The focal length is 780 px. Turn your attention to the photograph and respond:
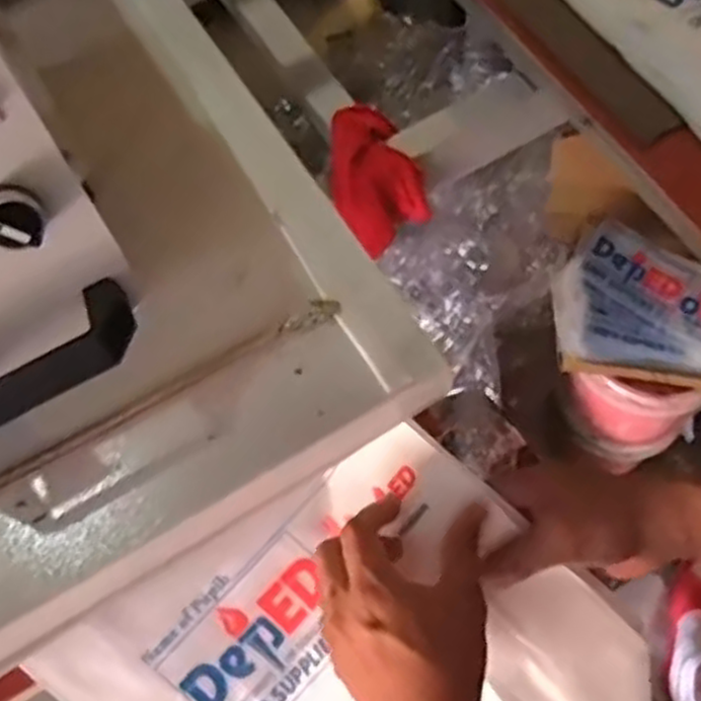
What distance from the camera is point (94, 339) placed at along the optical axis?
390 mm

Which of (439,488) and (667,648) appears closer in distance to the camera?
(439,488)

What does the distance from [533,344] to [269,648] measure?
108.2 centimetres

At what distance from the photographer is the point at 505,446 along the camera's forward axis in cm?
107.4

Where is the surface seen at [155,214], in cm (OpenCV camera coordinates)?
(-12.9, -9.0, 52.4)

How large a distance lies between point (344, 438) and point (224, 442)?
6.9 cm

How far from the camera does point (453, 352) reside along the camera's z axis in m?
1.140

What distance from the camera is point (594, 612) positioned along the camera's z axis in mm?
478

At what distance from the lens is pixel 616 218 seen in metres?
1.050

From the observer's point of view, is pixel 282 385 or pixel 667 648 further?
pixel 667 648

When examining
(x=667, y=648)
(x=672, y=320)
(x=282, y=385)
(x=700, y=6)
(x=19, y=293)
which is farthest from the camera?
(x=667, y=648)

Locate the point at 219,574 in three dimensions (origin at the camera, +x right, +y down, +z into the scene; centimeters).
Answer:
(-9.0, 15.4, 52.8)

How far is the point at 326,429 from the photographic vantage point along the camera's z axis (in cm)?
44.8

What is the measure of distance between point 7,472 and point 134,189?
20.2 cm

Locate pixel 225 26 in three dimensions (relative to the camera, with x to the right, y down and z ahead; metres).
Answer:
(-0.169, -0.438, 1.080)

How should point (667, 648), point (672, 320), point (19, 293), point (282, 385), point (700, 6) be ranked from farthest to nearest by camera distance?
point (667, 648)
point (672, 320)
point (700, 6)
point (282, 385)
point (19, 293)

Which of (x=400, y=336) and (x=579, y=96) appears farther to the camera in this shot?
(x=579, y=96)

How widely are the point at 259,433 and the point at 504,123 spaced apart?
486mm

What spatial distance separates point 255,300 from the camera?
1.596 feet

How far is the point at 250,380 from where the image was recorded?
0.460m

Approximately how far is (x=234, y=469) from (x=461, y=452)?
68.9cm

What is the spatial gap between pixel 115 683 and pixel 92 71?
424 mm

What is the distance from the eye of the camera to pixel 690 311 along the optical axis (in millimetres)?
995
